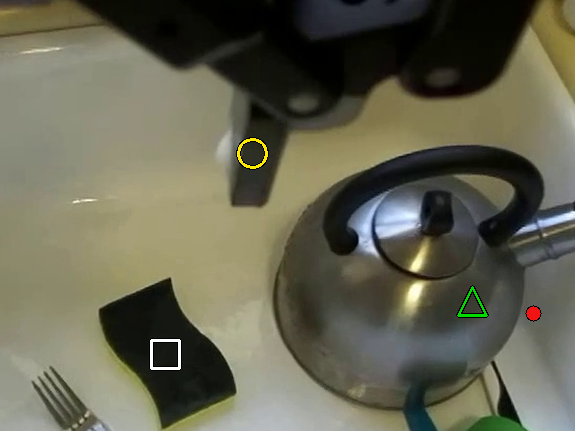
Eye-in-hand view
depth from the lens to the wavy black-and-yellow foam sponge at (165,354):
0.612 m
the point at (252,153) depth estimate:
0.134 m
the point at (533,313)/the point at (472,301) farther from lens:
the point at (533,313)
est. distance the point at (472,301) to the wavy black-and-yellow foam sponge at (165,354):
0.238 m
